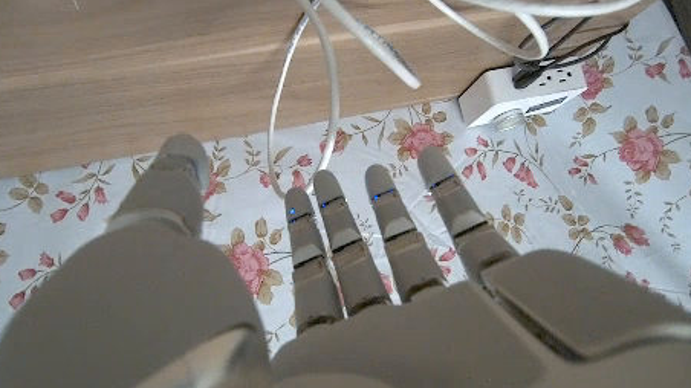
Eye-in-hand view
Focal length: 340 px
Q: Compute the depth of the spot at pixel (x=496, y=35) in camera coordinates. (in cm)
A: 38.8
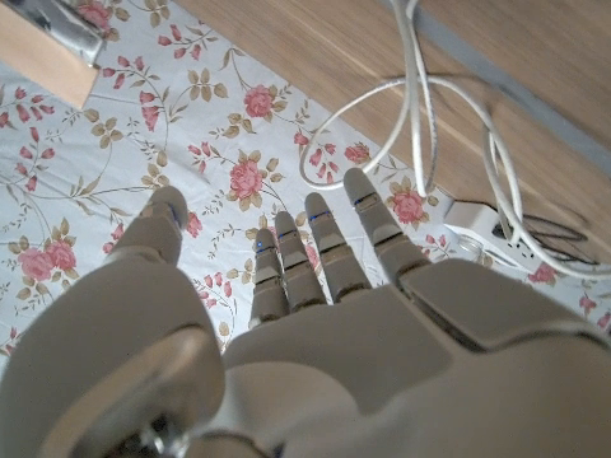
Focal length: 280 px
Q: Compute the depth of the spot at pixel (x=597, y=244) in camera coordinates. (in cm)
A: 42.1
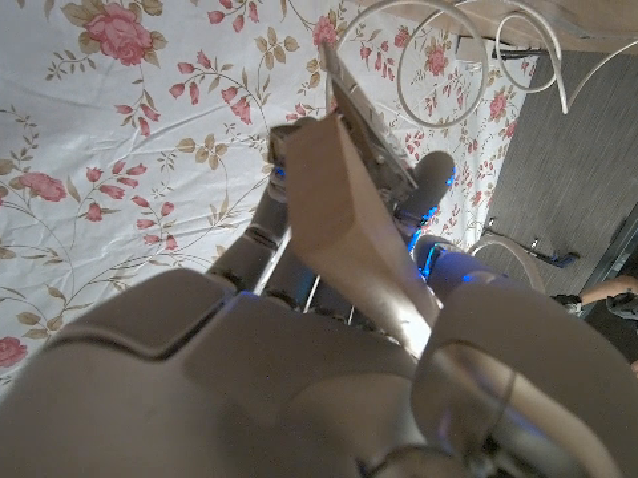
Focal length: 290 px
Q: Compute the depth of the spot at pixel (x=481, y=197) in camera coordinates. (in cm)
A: 101.2
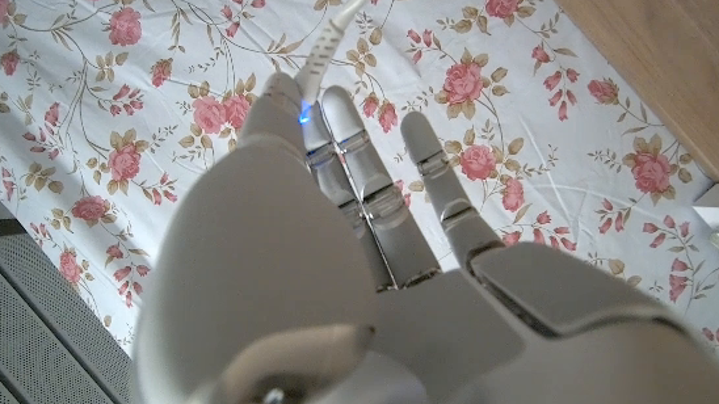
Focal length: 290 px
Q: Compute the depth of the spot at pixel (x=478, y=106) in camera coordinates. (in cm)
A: 45.1
